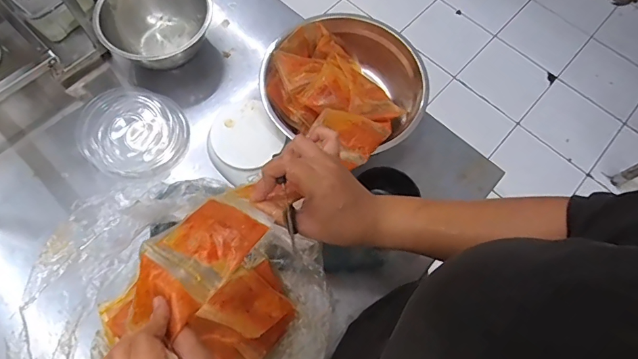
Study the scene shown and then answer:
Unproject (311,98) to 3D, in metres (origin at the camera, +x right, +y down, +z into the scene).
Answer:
(-0.011, -0.113, 0.578)

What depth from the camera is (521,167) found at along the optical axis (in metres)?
1.642

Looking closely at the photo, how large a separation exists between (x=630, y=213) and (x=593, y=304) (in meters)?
0.140

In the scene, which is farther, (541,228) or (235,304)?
(235,304)

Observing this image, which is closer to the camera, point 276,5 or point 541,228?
point 541,228

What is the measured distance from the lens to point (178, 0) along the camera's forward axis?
2.124 feet

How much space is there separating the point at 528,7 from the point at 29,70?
1.888 metres

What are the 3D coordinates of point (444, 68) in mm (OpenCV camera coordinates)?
(503, -451, 1682)

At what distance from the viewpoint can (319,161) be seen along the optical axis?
38.4cm

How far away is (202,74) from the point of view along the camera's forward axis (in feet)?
2.364

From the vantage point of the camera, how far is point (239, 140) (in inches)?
23.58

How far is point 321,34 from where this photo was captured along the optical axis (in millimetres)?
634

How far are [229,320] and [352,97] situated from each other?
327 millimetres

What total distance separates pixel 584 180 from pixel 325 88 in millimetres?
1388

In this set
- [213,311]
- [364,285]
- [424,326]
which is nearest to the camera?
[424,326]

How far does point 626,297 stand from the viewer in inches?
8.62

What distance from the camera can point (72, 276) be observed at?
488mm

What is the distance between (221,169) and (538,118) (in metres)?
1.407

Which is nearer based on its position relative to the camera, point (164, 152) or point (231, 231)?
point (231, 231)

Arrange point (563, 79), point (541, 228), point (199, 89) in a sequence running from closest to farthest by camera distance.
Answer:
point (541, 228)
point (199, 89)
point (563, 79)

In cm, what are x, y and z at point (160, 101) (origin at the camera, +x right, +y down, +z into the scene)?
(-24.1, -11.9, 62.5)

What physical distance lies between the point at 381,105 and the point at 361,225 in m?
0.267

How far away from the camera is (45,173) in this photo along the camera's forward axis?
605 mm
